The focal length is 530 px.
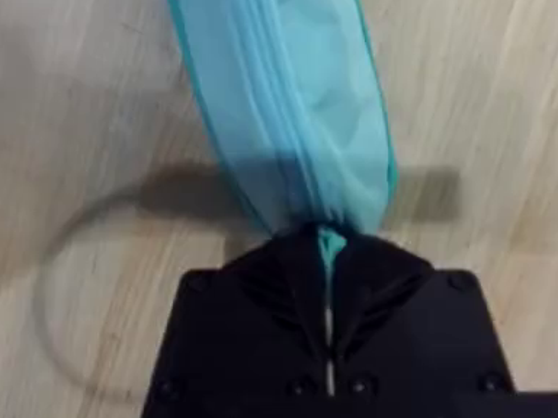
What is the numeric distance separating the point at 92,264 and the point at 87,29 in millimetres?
115

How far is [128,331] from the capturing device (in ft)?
0.92

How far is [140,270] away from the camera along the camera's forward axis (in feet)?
0.91

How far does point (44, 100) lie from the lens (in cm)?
26.5

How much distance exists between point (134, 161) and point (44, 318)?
0.09 m

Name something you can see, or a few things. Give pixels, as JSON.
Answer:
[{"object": "bag", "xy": [282, 80]}]

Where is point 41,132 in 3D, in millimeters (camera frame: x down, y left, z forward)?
(-37, 114, 267)

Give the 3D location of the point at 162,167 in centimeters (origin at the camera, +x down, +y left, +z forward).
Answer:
(-2.1, 5.8, 27.0)

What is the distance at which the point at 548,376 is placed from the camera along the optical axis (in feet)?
0.95

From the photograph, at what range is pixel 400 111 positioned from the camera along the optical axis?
26.9 cm

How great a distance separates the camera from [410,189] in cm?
27.5

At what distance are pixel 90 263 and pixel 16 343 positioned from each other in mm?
55

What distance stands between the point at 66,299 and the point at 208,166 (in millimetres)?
98

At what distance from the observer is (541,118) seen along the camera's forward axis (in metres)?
0.27

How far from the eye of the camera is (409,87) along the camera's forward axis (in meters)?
0.27
